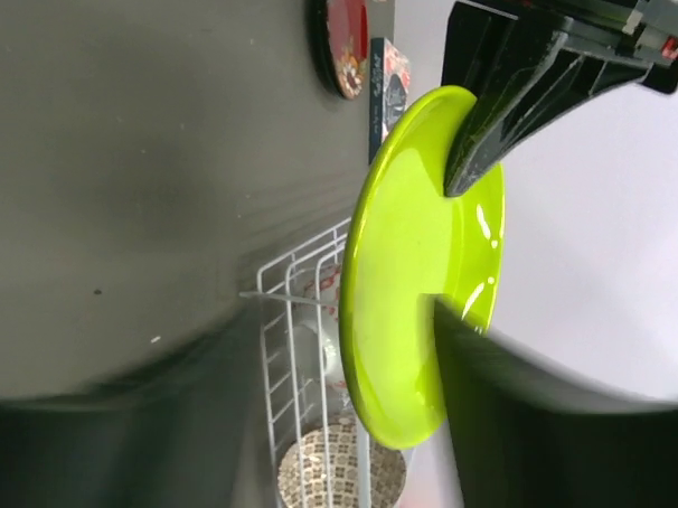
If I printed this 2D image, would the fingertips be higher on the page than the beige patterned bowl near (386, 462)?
Yes.

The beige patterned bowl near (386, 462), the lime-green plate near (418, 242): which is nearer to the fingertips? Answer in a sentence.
It's the lime-green plate that's closer.

